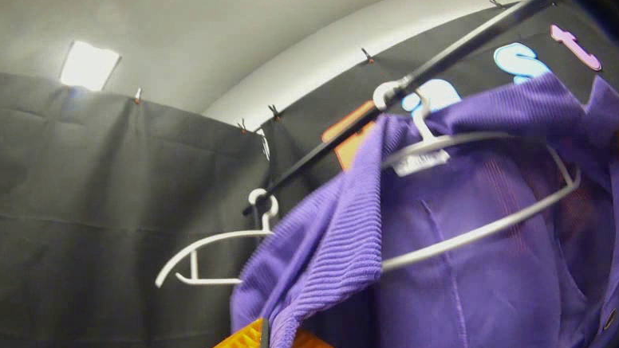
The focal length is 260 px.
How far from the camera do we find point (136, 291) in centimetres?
47.5

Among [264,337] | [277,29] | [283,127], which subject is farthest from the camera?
[277,29]

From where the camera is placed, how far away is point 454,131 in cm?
20.4

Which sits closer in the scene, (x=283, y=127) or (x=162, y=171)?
(x=162, y=171)

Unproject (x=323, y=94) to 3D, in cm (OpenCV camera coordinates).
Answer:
(7.0, -40.7, 109.6)

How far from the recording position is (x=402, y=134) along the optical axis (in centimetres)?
21.7

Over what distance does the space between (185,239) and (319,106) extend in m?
0.814

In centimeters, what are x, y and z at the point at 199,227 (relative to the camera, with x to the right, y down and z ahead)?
(-35.4, 19.2, 74.7)

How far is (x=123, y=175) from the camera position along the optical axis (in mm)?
642

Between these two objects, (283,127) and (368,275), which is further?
(283,127)

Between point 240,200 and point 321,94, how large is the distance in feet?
2.079

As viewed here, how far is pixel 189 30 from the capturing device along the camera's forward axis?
1703mm

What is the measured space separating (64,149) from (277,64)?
2272mm

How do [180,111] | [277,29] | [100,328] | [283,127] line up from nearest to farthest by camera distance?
[100,328]
[180,111]
[283,127]
[277,29]

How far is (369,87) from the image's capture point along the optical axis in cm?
93.1

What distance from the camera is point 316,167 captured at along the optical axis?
3.410 feet

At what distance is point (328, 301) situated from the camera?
103 millimetres

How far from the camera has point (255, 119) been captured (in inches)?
54.50

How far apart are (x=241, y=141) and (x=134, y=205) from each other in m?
0.659

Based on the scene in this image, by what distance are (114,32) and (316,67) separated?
1.862 m

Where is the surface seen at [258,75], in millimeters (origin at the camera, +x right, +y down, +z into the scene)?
(-515, -1216, 2513)

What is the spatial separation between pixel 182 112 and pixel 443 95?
1040 mm

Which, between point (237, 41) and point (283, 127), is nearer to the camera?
point (283, 127)
